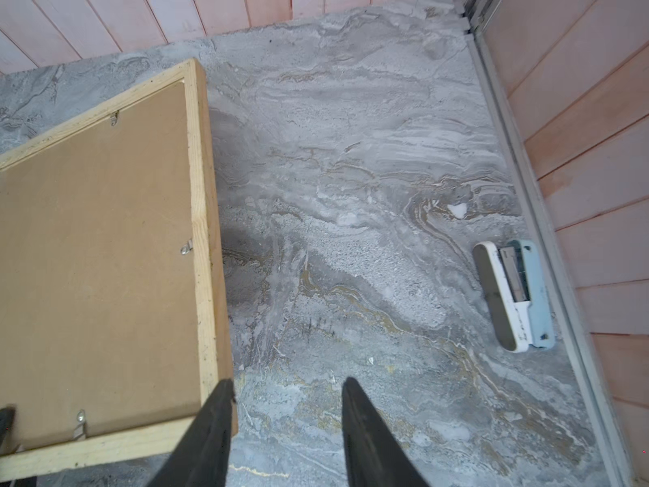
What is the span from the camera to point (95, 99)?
14.40 inches

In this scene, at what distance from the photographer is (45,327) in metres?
0.21

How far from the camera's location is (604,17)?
1.043 ft

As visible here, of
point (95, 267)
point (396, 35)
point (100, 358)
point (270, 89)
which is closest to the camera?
point (100, 358)

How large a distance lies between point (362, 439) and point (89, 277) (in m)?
0.26

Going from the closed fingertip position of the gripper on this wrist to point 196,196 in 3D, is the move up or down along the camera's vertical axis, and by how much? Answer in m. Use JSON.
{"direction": "up", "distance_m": 0.083}

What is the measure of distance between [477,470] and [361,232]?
9.66 inches

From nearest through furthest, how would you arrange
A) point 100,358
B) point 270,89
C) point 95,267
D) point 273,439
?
point 100,358 < point 95,267 < point 273,439 < point 270,89

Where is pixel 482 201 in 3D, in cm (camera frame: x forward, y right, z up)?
(35.4, 18.3, 4.8)

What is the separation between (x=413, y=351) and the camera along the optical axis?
0.31m

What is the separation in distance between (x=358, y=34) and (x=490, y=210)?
29.3 centimetres

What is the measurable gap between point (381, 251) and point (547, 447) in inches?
9.11

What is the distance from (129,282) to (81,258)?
66mm

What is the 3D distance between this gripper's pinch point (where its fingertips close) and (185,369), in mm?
124

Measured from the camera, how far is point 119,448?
0.17 meters

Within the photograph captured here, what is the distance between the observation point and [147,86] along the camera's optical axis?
9.23 inches

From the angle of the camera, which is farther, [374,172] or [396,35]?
[396,35]

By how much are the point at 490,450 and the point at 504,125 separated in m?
0.39

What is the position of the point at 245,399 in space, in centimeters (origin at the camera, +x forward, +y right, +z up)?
(29.0, -8.9, -16.0)

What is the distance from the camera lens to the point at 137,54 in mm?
386

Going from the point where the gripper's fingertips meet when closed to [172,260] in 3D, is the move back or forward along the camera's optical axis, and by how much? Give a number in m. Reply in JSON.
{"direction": "forward", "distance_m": 0.106}

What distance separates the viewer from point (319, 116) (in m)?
0.37

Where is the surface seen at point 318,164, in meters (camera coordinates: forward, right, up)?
(0.356, -0.011, 0.097)

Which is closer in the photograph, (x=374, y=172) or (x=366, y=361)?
(x=366, y=361)

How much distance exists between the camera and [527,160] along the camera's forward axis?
0.42 m

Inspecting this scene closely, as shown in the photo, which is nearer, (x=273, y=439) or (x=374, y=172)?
(x=273, y=439)

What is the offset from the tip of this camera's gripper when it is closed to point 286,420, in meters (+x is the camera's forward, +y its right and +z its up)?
(0.194, -0.027, -0.126)
